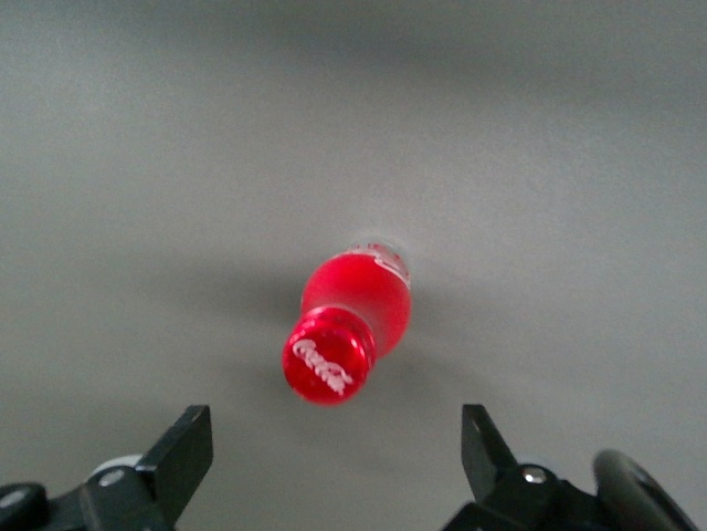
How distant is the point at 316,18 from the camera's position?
28.3 cm

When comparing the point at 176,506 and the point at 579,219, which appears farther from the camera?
the point at 579,219

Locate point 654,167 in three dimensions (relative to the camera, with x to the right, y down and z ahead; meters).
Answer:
(0.191, -0.064, 0.272)

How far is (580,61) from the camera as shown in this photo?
0.883ft

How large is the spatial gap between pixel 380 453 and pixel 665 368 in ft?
0.676

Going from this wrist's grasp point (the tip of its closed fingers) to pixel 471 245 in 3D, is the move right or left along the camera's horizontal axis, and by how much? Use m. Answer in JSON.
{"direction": "right", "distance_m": 0.086}

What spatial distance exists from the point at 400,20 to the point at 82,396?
36.6cm

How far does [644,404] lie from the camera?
0.290 metres

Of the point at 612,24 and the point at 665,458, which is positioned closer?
the point at 612,24

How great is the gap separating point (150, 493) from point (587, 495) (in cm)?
10.2

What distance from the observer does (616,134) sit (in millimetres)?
272

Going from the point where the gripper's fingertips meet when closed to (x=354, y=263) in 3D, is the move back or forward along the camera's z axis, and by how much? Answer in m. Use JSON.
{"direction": "forward", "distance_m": 0.024}

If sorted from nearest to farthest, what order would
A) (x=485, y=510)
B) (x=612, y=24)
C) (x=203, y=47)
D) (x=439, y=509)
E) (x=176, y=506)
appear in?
(x=485, y=510), (x=176, y=506), (x=612, y=24), (x=203, y=47), (x=439, y=509)

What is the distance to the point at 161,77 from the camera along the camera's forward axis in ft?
0.978

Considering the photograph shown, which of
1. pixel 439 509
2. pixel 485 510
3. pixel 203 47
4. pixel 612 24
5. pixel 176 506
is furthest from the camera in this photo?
pixel 439 509

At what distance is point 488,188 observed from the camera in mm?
284

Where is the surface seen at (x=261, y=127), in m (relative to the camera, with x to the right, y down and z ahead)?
(-0.068, -0.096, 0.295)

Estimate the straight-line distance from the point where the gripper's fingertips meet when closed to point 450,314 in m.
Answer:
0.161

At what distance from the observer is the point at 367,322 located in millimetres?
136

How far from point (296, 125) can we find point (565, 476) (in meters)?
0.311

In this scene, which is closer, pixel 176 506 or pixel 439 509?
pixel 176 506

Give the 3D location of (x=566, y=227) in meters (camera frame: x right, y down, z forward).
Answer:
(0.138, -0.026, 0.282)

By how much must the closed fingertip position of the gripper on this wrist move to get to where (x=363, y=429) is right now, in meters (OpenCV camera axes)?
(0.014, 0.067, 0.158)

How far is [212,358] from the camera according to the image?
31.9 cm

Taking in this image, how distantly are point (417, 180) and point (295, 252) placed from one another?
9.8cm

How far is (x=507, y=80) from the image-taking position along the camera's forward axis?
275 millimetres

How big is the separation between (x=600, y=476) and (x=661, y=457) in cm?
5.3
